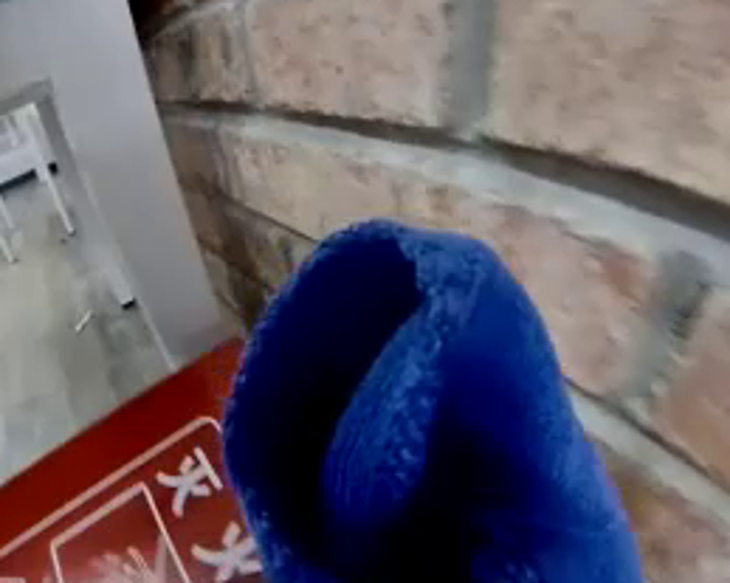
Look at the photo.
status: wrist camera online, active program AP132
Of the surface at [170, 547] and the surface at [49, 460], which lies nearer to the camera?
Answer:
surface at [170, 547]
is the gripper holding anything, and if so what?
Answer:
can't tell, no gripper visible
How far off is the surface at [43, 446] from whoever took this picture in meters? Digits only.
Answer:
0.847
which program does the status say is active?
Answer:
The active program is AP132.
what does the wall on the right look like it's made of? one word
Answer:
brick
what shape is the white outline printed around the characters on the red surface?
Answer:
rectangle with rounded corners
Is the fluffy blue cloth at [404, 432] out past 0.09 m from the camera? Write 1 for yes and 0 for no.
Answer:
0
